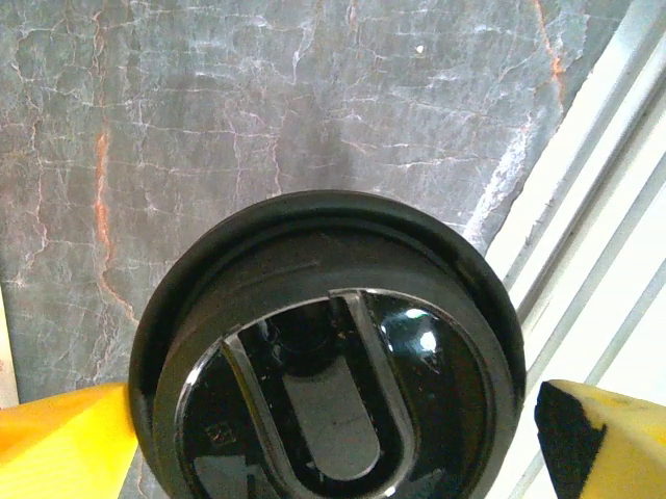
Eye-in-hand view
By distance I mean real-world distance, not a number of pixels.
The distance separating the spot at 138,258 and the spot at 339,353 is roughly 16 centimeters.
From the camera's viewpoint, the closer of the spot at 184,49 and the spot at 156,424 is the spot at 156,424.
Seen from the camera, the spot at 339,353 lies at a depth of 8 centimeters.
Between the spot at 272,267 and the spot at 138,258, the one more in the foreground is the spot at 272,267.
